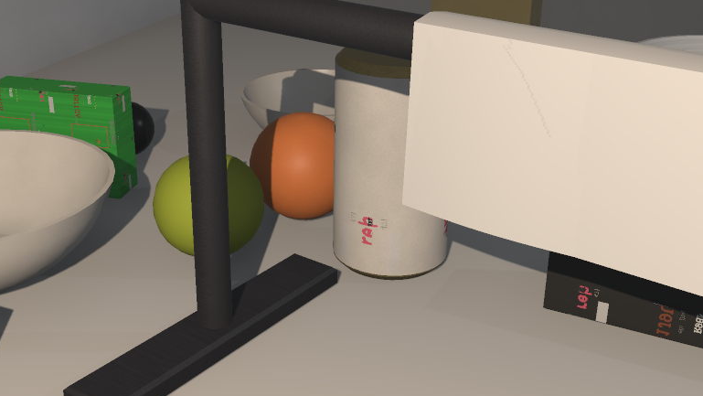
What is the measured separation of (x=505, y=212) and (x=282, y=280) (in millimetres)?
198

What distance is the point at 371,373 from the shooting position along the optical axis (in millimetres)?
438

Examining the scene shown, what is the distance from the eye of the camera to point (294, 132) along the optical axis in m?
0.554

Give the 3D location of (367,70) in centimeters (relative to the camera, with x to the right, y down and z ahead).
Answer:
(0.8, -6.4, 47.2)

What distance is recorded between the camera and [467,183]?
326 millimetres

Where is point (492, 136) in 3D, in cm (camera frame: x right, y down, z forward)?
(4.7, -2.1, 31.5)

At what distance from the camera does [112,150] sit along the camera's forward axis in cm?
59.7

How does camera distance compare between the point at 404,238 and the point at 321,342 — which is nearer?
the point at 321,342

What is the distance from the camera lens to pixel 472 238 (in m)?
0.569

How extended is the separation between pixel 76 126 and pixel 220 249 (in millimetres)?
212

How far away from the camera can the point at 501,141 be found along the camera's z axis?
31.4 cm

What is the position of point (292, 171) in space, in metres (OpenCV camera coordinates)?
(-0.034, -0.016, 0.548)

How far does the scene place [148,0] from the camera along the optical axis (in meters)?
1.029

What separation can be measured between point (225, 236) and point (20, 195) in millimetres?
201

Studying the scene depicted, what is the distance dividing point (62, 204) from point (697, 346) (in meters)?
0.362

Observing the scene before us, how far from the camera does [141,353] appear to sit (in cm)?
42.8

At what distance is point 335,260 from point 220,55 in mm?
177

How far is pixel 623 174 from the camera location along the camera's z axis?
293 millimetres

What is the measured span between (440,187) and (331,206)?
23.9 cm
